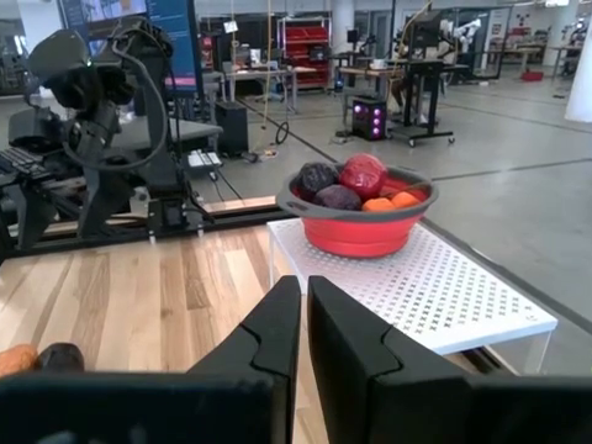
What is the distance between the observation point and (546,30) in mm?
5836

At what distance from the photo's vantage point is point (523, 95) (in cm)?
669.8

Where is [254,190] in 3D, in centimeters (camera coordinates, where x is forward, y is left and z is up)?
(355.7, 37.7, 28.1)

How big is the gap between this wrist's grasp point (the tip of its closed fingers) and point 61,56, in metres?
0.464

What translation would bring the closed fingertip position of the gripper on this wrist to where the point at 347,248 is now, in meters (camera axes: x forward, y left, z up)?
(0.394, -0.060, -0.014)

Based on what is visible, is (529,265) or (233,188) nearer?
(529,265)

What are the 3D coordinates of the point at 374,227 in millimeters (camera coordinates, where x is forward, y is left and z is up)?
(474, -90, -6)

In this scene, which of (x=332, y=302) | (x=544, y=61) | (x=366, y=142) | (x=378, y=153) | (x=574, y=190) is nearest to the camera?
(x=332, y=302)

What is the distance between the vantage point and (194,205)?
3.086 ft

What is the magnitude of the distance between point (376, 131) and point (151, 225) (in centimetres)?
453.5

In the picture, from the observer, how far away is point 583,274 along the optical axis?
7.582ft

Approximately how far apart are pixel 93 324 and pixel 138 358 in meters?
0.123

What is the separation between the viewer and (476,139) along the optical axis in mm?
5032

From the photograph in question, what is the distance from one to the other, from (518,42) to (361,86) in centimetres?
230.9

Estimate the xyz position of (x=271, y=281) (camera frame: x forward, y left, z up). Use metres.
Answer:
(0.725, 0.045, -0.109)

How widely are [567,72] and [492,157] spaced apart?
3256mm

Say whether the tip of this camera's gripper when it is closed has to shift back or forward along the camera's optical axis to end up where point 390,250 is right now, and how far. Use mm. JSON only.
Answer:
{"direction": "forward", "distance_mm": 407}

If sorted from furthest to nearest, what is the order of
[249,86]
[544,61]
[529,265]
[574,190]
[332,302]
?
[544,61] → [249,86] → [574,190] → [529,265] → [332,302]

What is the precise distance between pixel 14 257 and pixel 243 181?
3.022m

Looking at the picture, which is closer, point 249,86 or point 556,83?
point 249,86

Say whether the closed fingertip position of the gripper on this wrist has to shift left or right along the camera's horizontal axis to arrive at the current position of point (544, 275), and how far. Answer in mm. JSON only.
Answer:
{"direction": "right", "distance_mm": 1374}

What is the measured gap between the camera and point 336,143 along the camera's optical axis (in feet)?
16.539

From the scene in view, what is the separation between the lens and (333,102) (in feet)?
20.876

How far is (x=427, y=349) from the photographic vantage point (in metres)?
0.066

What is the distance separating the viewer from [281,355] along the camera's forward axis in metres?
0.063

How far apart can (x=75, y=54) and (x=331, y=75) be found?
5.900m

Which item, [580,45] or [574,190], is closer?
[574,190]
